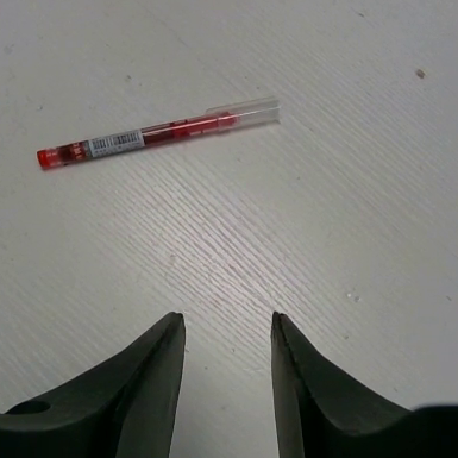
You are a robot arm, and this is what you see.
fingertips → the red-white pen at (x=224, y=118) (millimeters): 164
